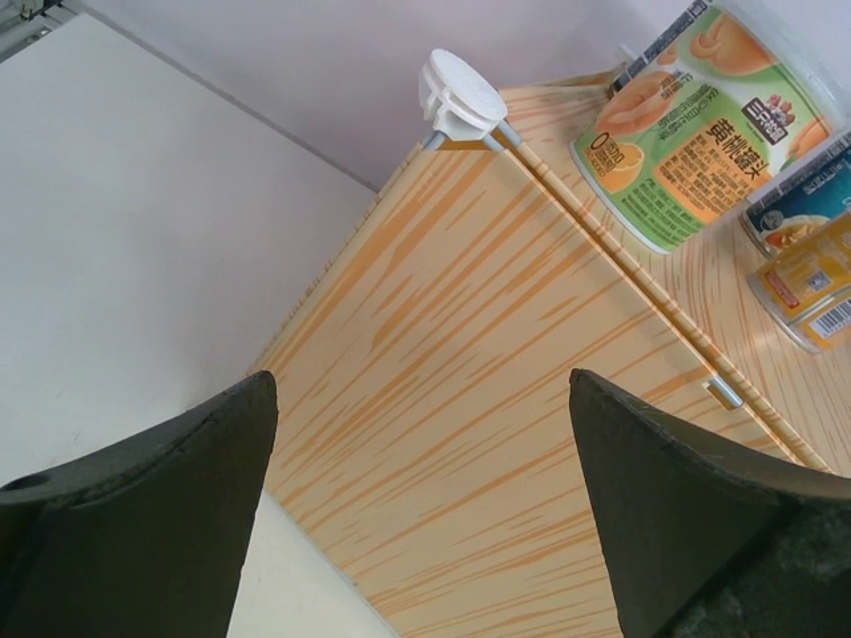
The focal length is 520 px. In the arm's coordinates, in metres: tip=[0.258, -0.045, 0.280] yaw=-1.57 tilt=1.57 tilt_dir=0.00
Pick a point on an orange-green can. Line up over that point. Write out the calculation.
Orange-green can: at (720, 113)
Spot straight below the gripper: (173, 581)
Error right in the image ≈ 0.080 m
Error up in the image ≈ 0.107 m
Image right, in the arm's axes = (cos(yaw), sin(yaw)) = (cos(-1.57), sin(-1.57)) = (0.001, -1.000)
Image up, in the arm's axes = (-sin(yaw), cos(yaw)) = (1.000, 0.001)
Move = error right × image right + error up × image up = 0.080 × (0.001, -1.000) + 0.107 × (1.000, 0.001) = (0.107, -0.080) m
New position = tip + move = (0.258, -0.045) + (0.107, -0.080) = (0.365, -0.125) m
Length of the move = √(0.107² + (-0.080)²) = 0.134 m
Lined up to begin with (within 0.02 m)? 0.134 ≥ 0.02, so no
